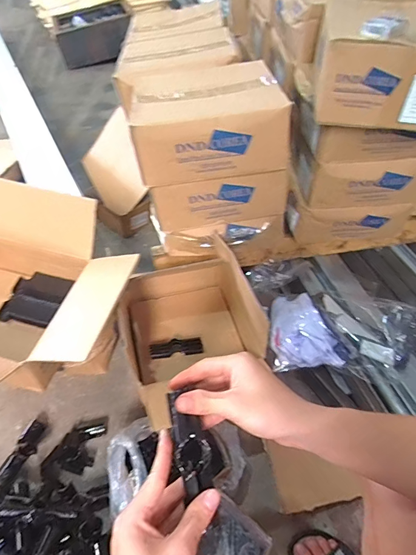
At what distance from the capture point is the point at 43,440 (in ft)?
2.74

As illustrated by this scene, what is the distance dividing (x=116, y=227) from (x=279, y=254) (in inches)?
21.85

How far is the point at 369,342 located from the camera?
86.8cm

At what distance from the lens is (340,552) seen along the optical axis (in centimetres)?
67.1

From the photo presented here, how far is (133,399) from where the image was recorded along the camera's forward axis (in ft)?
2.95

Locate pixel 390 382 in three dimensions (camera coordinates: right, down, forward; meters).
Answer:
(0.418, 0.242, 0.852)

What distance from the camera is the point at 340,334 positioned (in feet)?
2.88

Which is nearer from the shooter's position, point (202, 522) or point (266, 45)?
point (202, 522)

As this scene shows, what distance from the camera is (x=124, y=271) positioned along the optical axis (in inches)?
29.90

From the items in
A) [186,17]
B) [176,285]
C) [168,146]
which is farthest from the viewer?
[186,17]

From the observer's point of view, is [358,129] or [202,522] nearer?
[202,522]

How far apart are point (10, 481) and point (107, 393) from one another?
0.26 metres

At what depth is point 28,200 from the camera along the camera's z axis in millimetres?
815

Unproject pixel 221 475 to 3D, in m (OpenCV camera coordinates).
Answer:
(0.025, 0.374, 0.703)

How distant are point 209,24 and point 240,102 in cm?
52.3

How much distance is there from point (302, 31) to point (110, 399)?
97.9 cm

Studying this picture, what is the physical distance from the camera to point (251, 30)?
125.8cm

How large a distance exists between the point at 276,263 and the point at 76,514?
71.9 centimetres

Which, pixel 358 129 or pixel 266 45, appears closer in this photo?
pixel 358 129

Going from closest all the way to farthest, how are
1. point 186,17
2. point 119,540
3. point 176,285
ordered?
point 119,540
point 176,285
point 186,17

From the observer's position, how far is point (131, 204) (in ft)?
3.91

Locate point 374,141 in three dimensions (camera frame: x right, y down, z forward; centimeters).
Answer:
(35.1, -28.6, 78.2)

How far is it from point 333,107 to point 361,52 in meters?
0.10
